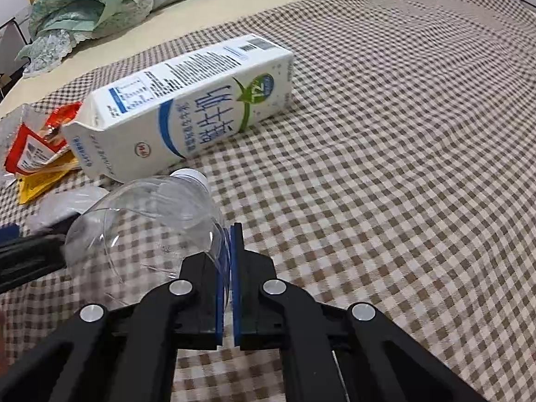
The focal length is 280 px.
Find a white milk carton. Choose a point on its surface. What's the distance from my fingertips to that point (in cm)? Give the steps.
Where the fingertips would meet: at (229, 237), depth ≈ 12.9 cm
White milk carton: at (156, 117), depth ≈ 22.3 cm
Forward = object depth - fingertip depth = 22.3 - 12.9 = 9.4 cm
Right of the fingertips ≈ -5.8 cm
Down from the fingertips ≈ -7.1 cm
Straight-line distance = √(forward² + right² + down²) = √(9.4² + (-5.8)² + (-7.1)²) = 13.1 cm
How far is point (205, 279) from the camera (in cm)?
9.0
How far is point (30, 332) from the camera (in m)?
0.161
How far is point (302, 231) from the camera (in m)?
0.188
